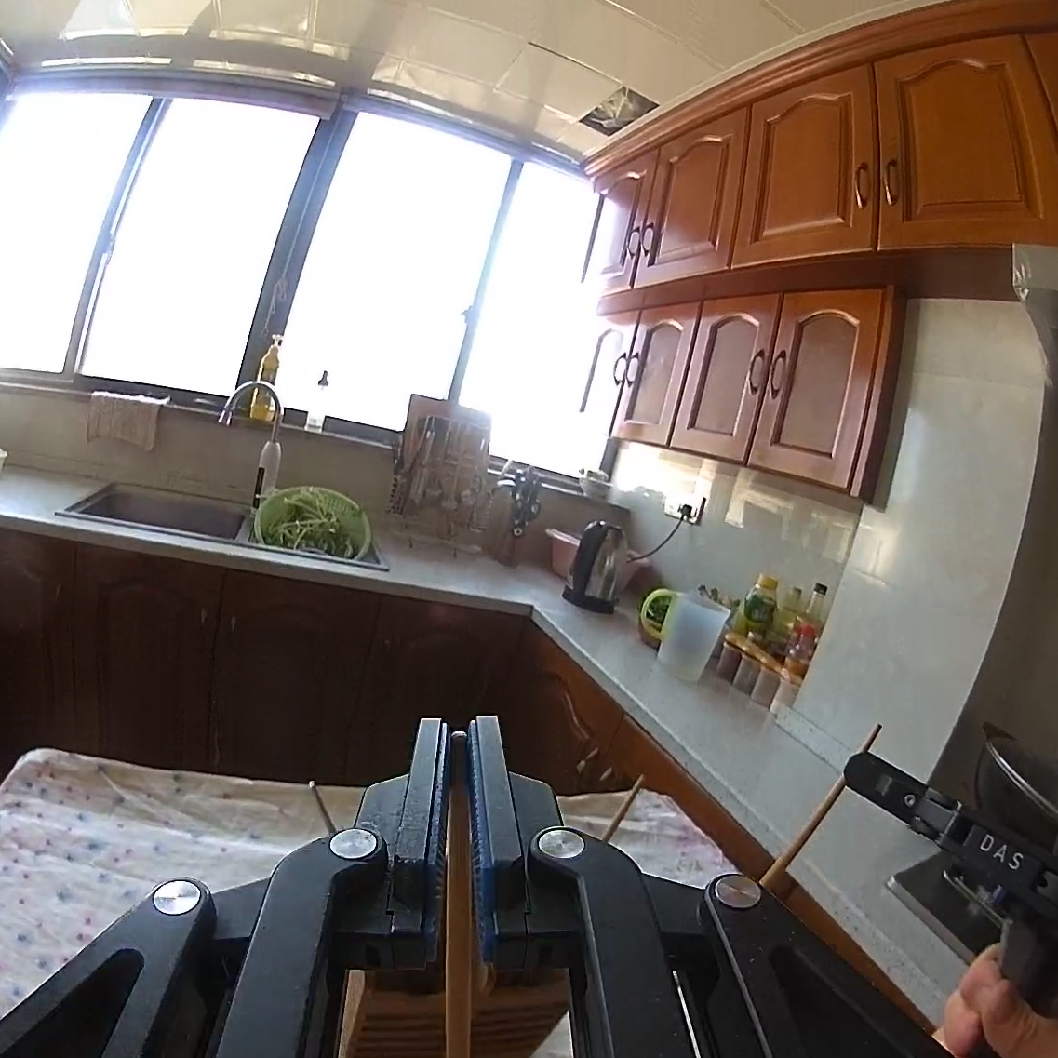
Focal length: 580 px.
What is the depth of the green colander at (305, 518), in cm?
152.5
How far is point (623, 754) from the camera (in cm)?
95.1
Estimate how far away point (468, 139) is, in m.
1.590
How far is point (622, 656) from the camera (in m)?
1.153
